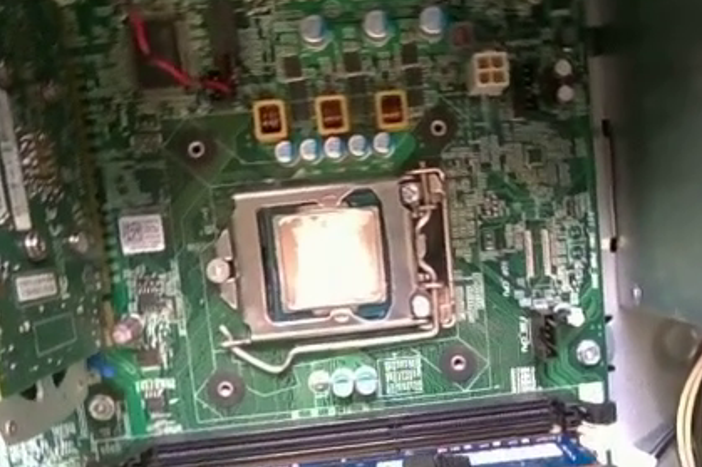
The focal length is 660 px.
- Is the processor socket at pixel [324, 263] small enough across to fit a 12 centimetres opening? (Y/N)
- Y.
